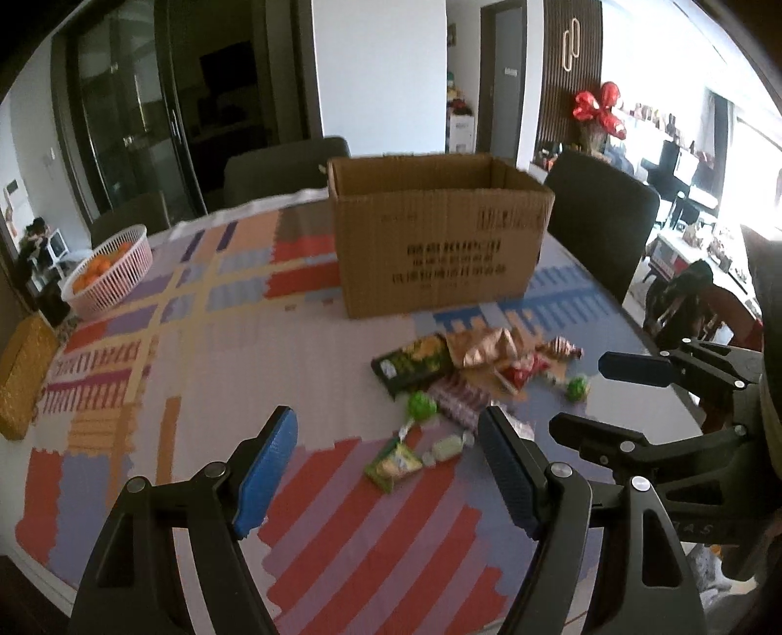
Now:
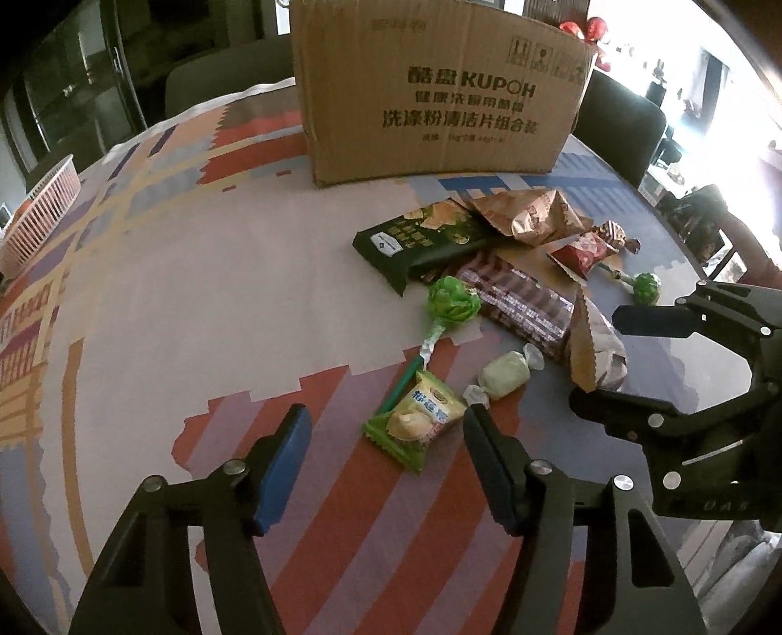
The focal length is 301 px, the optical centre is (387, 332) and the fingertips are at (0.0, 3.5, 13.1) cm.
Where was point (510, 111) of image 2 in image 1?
[482, 262]
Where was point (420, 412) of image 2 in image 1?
[393, 464]
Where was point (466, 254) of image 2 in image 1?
[437, 375]
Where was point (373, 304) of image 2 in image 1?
[378, 404]
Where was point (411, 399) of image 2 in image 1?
[389, 457]
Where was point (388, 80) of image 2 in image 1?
[394, 254]
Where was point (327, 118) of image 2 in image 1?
[354, 278]
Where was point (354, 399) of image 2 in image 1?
[361, 454]
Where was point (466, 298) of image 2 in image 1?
[427, 405]
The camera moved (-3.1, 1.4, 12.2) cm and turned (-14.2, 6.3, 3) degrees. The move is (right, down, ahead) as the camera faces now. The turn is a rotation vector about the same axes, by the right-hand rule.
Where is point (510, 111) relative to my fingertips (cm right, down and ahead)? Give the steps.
In image 1: (482, 262)
Lens distortion: too large to triangulate
Depth by eye ≈ 17.3 cm
Right of the camera ≈ 9.6 cm
Down from the camera ≈ -17.3 cm
Offset = (right, down, depth) − fingertips = (9.6, -17.3, 17.3) − (0.0, 3.5, 13.1) = (9.6, -20.8, 4.2) cm
Is that point where the fingertips would close? no
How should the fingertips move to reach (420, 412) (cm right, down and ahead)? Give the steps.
In image 1: (393, 464)
Lens distortion: small
Without the rotation = (393, 464) rotated by (14.2, -6.3, -3) degrees = (365, 383)
Shift in x = 365 − 420 = -55 px
Pixels from centre = 365 − 387 = -22 px
Depth = (focal length × move right − pixels from centre × move ahead) ÷ shift = (301 × (-3.1) − (-22) × 12.2) ÷ (-55) = (-933.1 − (-268.4)) ÷ (-55) = -664.7 ÷ (-55) = 12.1 cm
Right of the camera = (x − centre x) × depth ÷ focal length = (420 − 387) × 12.1 ÷ 301 = 1.3 cm
Down from the camera = (y − centre y) × depth ÷ focal length = (412 − 332) × 12.1 ÷ 301 = 3.2 cm
Offset = (right, down, depth) − fingertips = (1.3, 3.2, 12.1) − (0.0, 3.5, 13.1) = (1.3, -0.3, -1.0) cm
Is that point where the fingertips would close? yes
